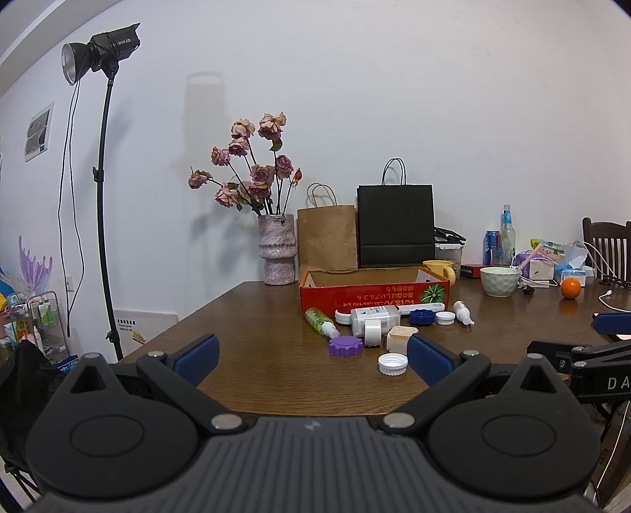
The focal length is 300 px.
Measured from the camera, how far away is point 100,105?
3.552ft

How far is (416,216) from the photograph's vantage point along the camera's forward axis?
35.83 inches

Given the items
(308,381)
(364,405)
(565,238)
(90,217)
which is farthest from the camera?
(90,217)

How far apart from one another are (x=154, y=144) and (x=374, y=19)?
110.3cm

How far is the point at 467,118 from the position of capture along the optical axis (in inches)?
37.05

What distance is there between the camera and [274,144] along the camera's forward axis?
79.1 cm

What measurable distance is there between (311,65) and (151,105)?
0.745 metres

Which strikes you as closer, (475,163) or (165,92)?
(475,163)

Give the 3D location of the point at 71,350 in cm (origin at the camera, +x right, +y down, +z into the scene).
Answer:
(-151.1, 54.2, 130.2)

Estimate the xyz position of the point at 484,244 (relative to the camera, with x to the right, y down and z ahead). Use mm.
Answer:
(650, -72, 992)

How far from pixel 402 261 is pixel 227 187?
1.981ft

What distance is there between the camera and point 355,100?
98.2cm

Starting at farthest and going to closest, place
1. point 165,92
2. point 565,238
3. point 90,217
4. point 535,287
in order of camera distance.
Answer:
point 90,217
point 165,92
point 565,238
point 535,287

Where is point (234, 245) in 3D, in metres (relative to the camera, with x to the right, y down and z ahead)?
(-0.309, -0.070, 1.105)

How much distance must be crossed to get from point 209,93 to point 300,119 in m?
0.425

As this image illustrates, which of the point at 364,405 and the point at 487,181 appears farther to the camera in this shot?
the point at 487,181

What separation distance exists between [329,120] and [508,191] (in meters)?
0.755

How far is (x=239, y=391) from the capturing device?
0.336 m

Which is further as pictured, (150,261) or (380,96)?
(150,261)

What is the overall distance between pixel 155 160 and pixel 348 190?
83.5 cm

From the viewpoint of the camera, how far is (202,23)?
0.980 metres

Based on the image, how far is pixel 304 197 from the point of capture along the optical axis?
3.446 feet

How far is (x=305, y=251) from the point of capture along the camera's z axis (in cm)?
102.9
